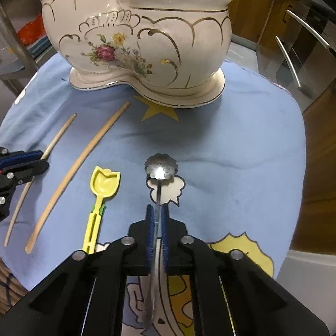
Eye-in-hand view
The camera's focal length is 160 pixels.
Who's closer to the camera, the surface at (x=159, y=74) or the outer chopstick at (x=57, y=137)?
the surface at (x=159, y=74)
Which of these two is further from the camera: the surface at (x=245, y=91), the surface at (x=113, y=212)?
the surface at (x=245, y=91)
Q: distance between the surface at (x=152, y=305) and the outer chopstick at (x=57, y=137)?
19.2 cm
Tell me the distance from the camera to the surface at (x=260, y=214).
12.5 cm
